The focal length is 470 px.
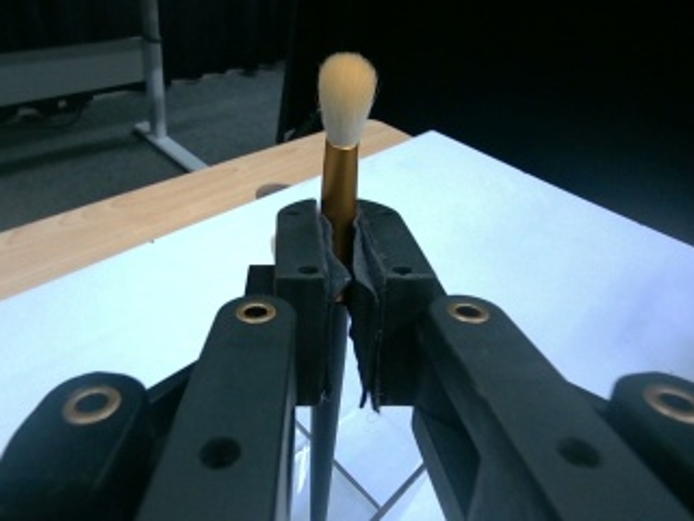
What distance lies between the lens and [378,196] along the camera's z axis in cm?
46.3

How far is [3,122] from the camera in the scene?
1682mm

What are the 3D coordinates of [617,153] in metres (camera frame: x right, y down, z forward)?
(0.465, -0.186, 0.861)

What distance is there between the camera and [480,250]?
423 mm

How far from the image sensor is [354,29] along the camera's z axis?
127.2 cm

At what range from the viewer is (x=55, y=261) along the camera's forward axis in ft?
1.10

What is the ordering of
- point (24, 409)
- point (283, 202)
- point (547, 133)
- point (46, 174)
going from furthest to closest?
point (46, 174) → point (547, 133) → point (283, 202) → point (24, 409)

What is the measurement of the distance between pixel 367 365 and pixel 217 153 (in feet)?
5.97

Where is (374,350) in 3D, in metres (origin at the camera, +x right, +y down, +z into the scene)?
(0.005, 0.016, 0.087)

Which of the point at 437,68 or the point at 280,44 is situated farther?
the point at 280,44

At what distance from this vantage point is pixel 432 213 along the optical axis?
456mm

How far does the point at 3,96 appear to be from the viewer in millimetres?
1315

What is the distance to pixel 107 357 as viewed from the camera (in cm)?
26.4

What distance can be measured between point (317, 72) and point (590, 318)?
1.23 meters

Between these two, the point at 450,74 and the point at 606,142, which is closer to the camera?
the point at 606,142

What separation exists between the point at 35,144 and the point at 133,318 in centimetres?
175.2

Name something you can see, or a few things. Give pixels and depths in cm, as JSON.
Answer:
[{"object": "gold-ferruled makeup brush", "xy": [341, 140], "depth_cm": 10.7}]

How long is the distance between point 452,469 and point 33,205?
5.357 ft
